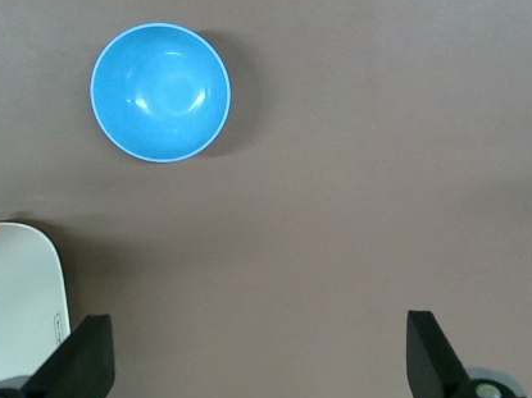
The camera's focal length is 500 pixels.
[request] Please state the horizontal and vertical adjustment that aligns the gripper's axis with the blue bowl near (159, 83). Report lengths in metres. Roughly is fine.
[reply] left: 0.13 and up: 0.08
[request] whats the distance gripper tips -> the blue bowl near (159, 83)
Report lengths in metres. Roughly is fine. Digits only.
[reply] 0.40
